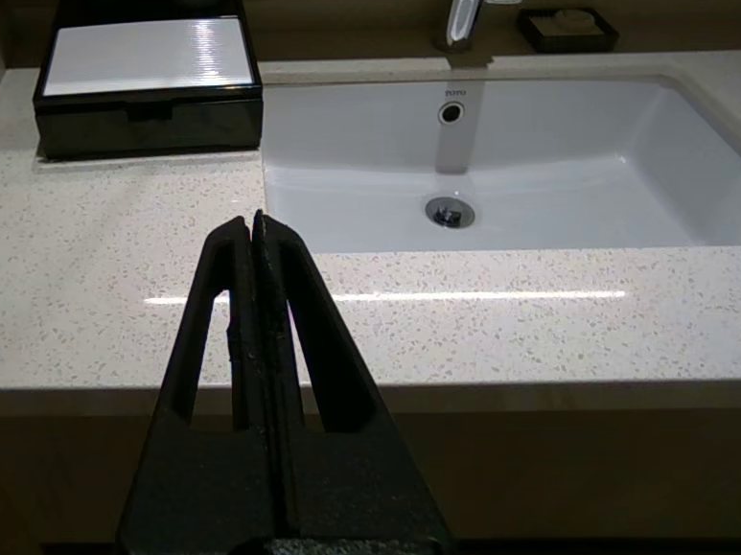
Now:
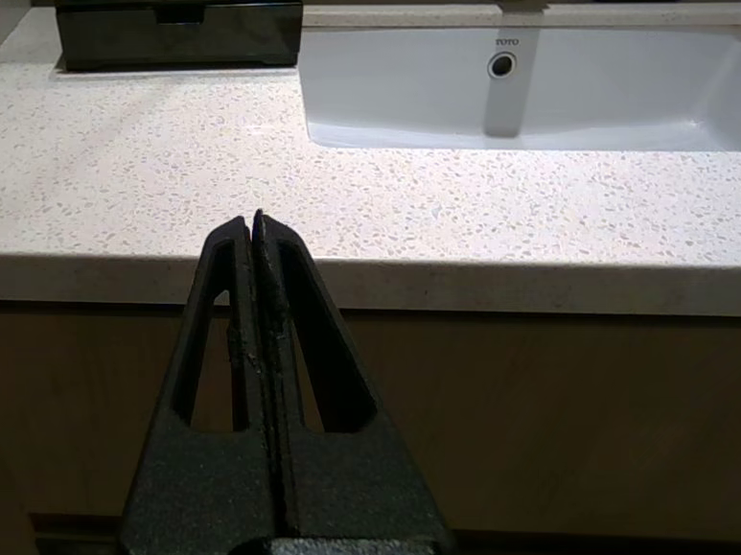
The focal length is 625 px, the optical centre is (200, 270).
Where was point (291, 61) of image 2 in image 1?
[255, 144]
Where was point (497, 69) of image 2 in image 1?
[446, 116]
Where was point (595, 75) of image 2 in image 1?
[536, 119]
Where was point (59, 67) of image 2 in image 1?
[40, 155]
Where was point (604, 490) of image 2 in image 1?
[528, 511]
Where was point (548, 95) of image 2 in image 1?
[494, 137]
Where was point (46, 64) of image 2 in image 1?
[27, 151]
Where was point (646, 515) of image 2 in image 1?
[564, 524]
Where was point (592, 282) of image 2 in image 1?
[503, 391]
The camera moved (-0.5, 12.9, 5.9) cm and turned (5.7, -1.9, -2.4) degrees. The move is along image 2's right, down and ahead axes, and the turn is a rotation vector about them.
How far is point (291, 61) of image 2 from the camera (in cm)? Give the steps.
In image 1: (255, 144)
Lens distortion: small
Corrected for the turn = (255, 144) rotated by (-5.7, 1.9, 2.4) degrees = (279, 210)
Shift in y = 210 - 61 = 149 px
Pixels from centre = 210 - 270 = -60 px
Depth = (focal length * move down - pixels from centre * move ahead) / shift = (625 * 12.9 - (-60) * 5.9) / 149 = (8062.5 - (-354)) / 149 = 8416.5 / 149 = 56.5 cm
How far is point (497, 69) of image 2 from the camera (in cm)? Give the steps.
In image 1: (446, 116)
Lens distortion: small
Corrected for the turn = (446, 116) rotated by (-5.7, 1.9, 2.4) degrees = (470, 190)
Shift in y = 190 - 69 = 121 px
Pixels from centre = 190 - 270 = -80 px
Depth = (focal length * move down - pixels from centre * move ahead) / shift = (625 * 12.9 - (-80) * 5.9) / 121 = (8062.5 - (-472)) / 121 = 8534.5 / 121 = 70.5 cm
